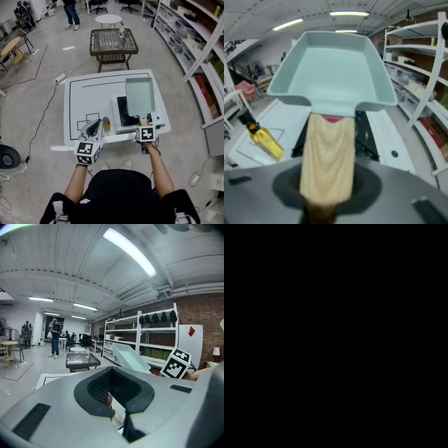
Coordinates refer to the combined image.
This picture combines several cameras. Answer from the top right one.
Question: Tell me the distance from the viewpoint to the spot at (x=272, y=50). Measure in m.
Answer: roughly 3.764 meters

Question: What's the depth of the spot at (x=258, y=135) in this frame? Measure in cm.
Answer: roughly 14.5 centimeters

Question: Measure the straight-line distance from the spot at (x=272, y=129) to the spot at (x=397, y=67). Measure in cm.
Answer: roughly 254.5 centimeters

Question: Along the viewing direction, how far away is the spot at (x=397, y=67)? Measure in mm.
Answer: roughly 1660 millimeters

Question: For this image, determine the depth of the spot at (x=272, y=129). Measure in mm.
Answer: roughly 346 millimeters

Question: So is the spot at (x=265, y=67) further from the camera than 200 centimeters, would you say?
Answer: yes

